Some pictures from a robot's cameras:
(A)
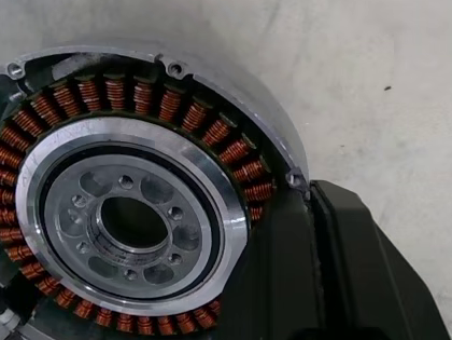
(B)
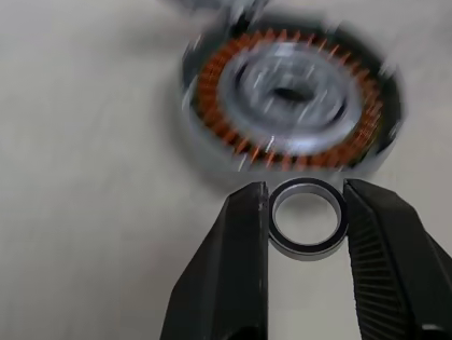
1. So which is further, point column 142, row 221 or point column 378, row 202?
Point column 142, row 221
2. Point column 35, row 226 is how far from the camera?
13.9 centimeters
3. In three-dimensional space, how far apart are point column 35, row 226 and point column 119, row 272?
3.2 centimeters
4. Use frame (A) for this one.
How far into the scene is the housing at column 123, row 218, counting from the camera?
11.4 centimeters
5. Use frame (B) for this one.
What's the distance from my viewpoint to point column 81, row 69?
17.5 centimeters
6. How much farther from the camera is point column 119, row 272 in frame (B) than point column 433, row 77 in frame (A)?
2.9 centimeters
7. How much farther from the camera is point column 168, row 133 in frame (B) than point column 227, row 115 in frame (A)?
7.0 centimeters
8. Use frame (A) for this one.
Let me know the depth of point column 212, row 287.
10.9 centimeters
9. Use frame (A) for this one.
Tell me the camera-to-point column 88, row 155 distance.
9.8 centimeters
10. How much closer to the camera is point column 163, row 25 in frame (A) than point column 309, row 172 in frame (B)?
3.5 centimeters
